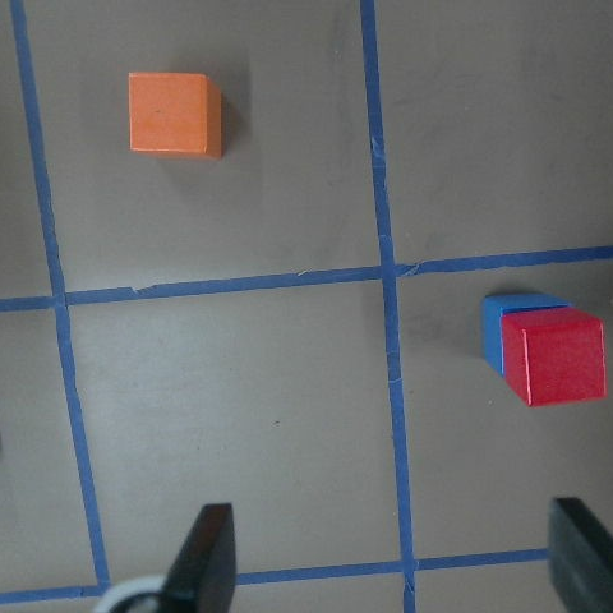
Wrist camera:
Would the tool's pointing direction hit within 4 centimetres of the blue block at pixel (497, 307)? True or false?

False

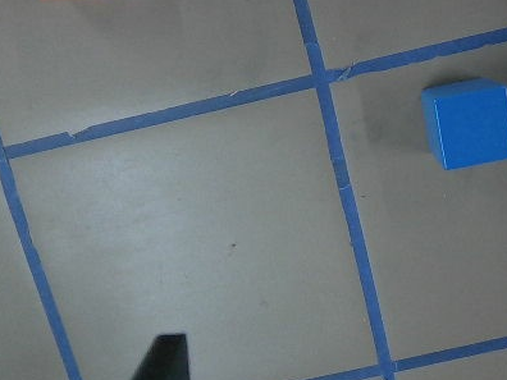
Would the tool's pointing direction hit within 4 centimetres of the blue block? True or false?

False

